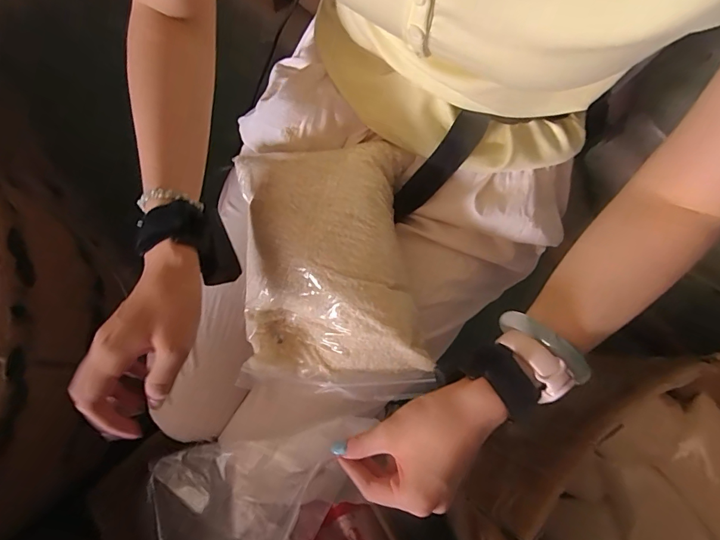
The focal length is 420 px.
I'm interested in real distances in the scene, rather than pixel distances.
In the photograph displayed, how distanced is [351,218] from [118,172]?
1529mm

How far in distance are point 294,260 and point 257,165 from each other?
11.7 centimetres

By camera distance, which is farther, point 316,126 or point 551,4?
point 316,126

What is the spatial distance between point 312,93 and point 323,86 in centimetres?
1.3

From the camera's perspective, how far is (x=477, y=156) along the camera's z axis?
42.2cm

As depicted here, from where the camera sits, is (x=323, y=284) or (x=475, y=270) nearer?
(x=323, y=284)

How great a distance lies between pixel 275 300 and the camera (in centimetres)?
40.7

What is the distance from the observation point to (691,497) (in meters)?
0.81

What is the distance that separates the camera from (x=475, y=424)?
30.1 cm

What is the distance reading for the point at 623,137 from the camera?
29.37 inches

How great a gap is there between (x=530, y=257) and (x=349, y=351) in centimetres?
25.8

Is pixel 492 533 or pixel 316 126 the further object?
pixel 492 533

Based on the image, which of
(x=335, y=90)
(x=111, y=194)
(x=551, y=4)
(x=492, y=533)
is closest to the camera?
(x=551, y=4)

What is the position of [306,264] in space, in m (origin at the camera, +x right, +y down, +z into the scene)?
(-0.051, -0.005, 0.384)

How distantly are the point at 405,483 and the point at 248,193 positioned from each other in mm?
308

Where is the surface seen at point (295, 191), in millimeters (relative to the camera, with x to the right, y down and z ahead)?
(-63, -75, 398)

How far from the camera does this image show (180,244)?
0.32 m

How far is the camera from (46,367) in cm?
48.0

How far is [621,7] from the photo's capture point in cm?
18.1

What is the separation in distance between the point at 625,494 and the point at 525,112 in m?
0.83

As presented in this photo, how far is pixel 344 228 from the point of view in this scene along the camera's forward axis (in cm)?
39.1

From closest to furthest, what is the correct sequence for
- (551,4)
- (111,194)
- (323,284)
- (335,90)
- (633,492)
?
1. (551,4)
2. (323,284)
3. (335,90)
4. (633,492)
5. (111,194)

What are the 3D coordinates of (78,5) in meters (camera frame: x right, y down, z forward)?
(-0.876, -0.822, 1.239)
